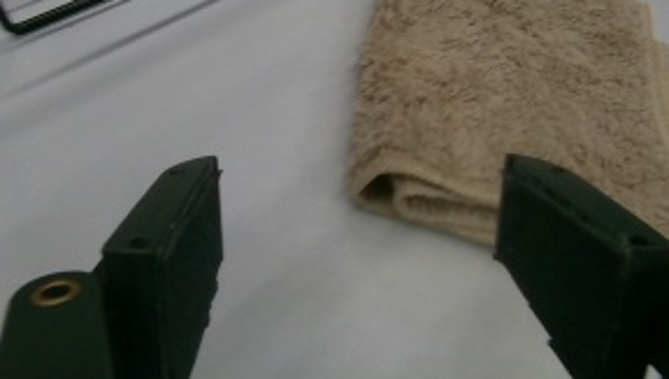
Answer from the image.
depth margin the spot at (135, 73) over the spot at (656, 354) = 111mm.
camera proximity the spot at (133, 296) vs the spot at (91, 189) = The spot at (133, 296).
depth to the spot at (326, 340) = 152mm.
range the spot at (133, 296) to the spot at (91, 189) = 108mm.
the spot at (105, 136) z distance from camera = 171mm.
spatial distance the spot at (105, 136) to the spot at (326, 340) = 102mm.
